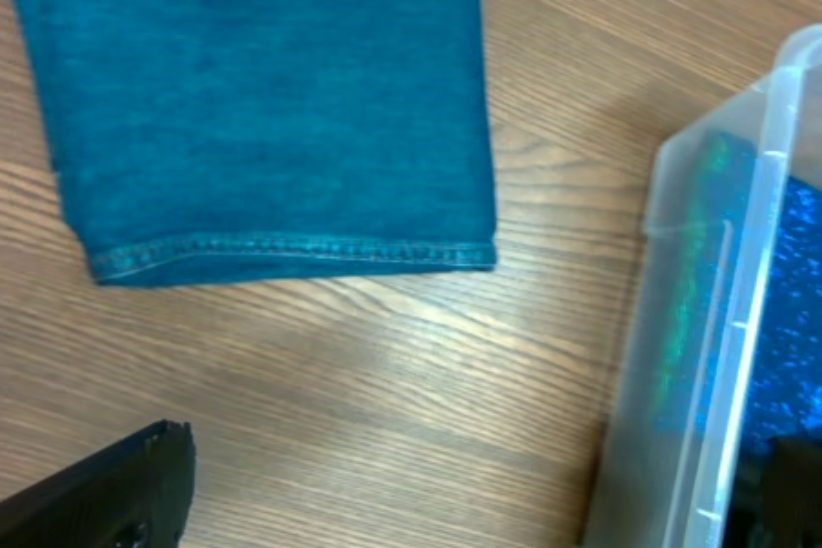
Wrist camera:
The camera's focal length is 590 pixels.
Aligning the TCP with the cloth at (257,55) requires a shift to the left.
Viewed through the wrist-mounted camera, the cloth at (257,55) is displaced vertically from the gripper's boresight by 3.0 cm up.
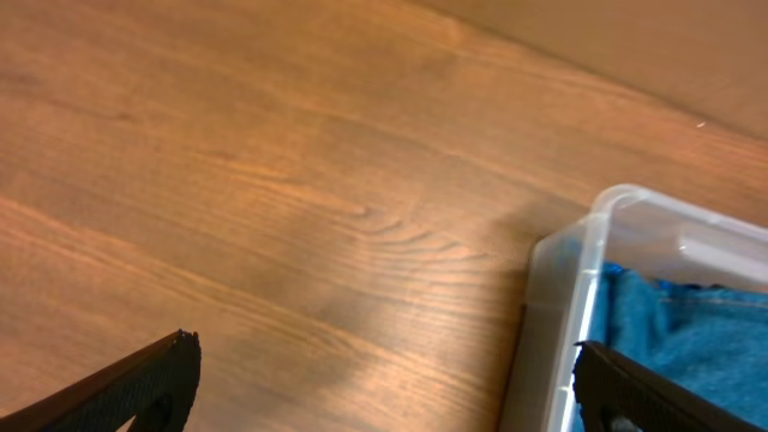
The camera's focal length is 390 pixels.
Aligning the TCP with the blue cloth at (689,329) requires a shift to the right.
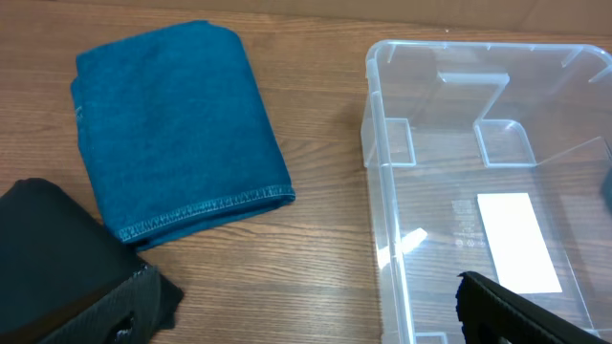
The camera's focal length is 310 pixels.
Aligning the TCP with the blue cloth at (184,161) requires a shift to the left.
